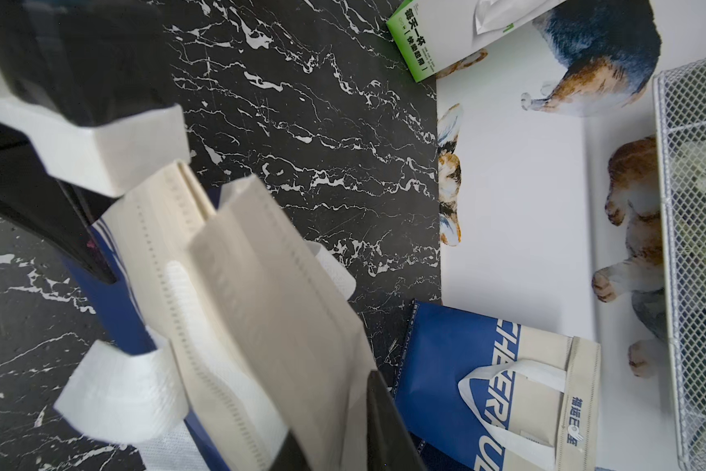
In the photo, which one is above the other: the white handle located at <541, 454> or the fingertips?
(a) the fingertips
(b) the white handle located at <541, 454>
(a) the fingertips
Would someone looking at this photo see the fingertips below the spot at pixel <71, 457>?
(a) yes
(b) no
(b) no
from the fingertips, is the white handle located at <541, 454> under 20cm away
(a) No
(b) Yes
(a) No
